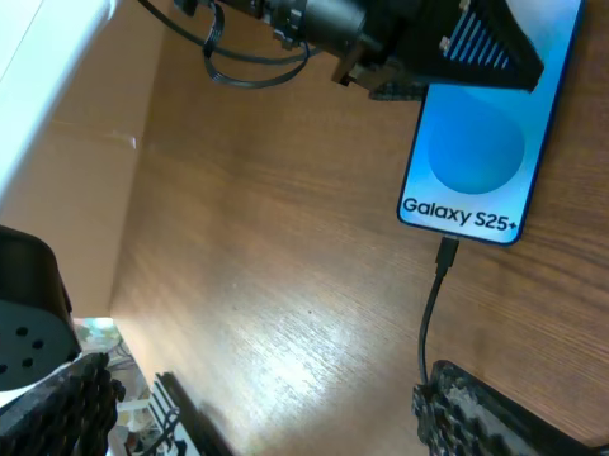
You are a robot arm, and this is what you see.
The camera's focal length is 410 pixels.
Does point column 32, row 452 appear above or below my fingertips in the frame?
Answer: below
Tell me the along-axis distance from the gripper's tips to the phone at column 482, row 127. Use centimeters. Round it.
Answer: 19
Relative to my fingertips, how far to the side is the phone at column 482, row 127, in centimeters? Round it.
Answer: right by 13
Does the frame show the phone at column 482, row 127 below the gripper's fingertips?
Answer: no
